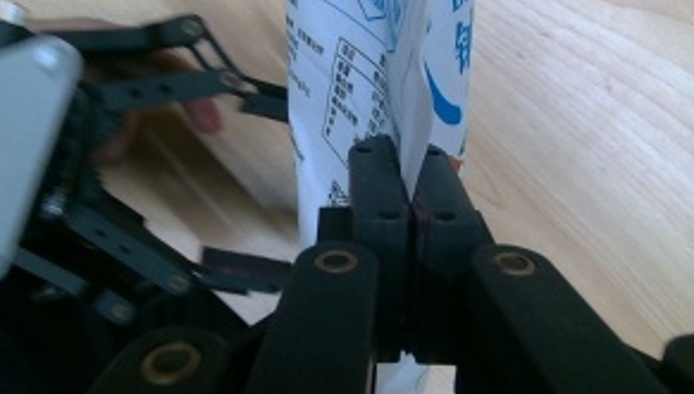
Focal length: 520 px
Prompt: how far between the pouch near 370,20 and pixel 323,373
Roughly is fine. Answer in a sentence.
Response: I get 9cm.

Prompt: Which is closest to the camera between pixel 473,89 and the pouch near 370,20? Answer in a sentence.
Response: The pouch near 370,20 is closer to the camera.

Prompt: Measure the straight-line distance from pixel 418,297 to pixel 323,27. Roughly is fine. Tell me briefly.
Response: Looks like 8cm.

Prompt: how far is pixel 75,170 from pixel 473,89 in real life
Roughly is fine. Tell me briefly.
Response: roughly 18cm

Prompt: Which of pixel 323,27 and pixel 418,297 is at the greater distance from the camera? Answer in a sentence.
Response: Pixel 323,27 is the farther one.

